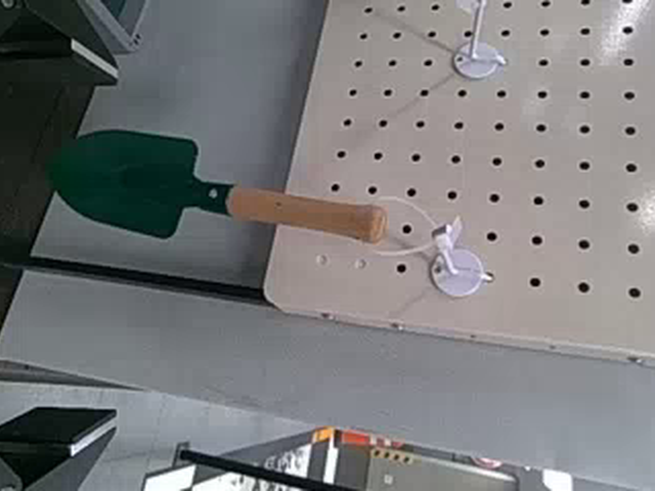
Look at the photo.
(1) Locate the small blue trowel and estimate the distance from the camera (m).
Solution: I can't spot any small blue trowel.
